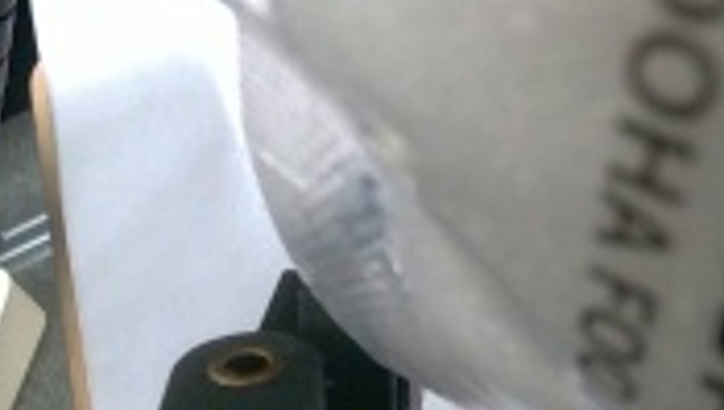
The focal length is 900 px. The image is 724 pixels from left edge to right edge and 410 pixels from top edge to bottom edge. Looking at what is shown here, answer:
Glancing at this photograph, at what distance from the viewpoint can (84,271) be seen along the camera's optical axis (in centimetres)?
29.4

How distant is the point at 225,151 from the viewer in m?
0.302

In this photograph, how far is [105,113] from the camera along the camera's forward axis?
0.336 metres

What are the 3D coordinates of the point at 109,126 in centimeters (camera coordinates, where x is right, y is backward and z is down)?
(-8.8, -33.0, -2.8)

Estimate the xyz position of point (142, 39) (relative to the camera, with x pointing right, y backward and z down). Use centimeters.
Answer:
(-8.2, -35.2, -6.3)

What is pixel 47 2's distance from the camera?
38.9 cm

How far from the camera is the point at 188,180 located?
0.987 feet

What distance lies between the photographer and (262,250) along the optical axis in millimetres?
272

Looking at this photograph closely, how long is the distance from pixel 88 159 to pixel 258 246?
0.086m

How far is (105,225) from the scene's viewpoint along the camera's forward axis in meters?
0.302

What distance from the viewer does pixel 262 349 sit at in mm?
90

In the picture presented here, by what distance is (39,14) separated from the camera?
38.6cm

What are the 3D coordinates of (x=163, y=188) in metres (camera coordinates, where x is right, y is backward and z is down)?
(-0.063, -0.302, -0.006)
